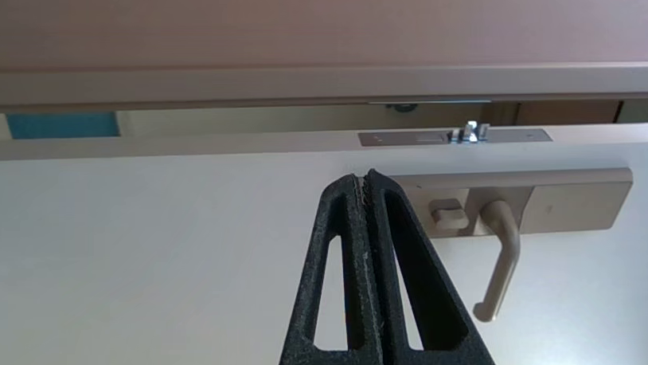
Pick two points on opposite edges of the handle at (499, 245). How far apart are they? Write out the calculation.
Physical size ~ 13.2 cm
Edges: (494, 319), (503, 200)
Size in pixels = sqrt((503 - 494)**2 + (319 - 200)**2) = 119 px
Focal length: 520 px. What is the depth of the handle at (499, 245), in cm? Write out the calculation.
Distance = focal length * physical size / size in pixels = 520 * 13.2 / 119 = 57.7 cm
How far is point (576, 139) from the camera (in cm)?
57.2
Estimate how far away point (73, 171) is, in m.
0.493
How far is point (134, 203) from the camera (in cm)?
52.1
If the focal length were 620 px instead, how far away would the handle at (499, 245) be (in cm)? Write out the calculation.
Distance = focal length * physical size / size in pixels = 620 * 13.2 / 119 = 68.8 cm
